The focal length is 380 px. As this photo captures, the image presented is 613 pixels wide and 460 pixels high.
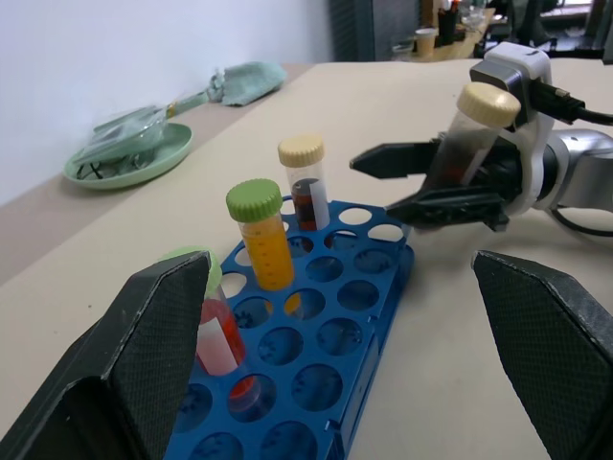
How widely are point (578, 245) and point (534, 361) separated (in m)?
0.294

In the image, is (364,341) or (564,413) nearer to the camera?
(564,413)

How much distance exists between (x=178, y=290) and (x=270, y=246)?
0.160 m

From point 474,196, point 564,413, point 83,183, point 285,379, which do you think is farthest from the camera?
point 83,183

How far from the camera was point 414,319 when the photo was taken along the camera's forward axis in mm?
279

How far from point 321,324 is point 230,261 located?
0.351 feet

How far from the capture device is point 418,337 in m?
0.265

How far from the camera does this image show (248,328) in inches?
9.76

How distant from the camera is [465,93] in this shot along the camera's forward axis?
22.1 centimetres

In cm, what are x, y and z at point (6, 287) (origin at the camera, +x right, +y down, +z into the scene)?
(-31.8, 5.6, 39.1)

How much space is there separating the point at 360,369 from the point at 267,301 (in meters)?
0.080

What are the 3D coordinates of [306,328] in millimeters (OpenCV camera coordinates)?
(-2, 58, 229)

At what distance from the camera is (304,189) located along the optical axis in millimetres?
290

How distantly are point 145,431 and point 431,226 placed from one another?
228 millimetres

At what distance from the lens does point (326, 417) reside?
0.604 feet

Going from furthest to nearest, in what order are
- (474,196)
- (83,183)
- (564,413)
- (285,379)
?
1. (83,183)
2. (474,196)
3. (285,379)
4. (564,413)

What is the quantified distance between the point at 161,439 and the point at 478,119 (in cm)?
22.2

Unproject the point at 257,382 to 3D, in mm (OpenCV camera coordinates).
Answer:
(-29, 83, 209)

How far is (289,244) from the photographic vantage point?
307 millimetres

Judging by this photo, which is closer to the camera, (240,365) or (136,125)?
(240,365)

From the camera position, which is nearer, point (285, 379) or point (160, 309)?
point (160, 309)

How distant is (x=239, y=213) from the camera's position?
0.220 meters

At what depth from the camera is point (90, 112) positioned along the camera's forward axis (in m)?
0.638
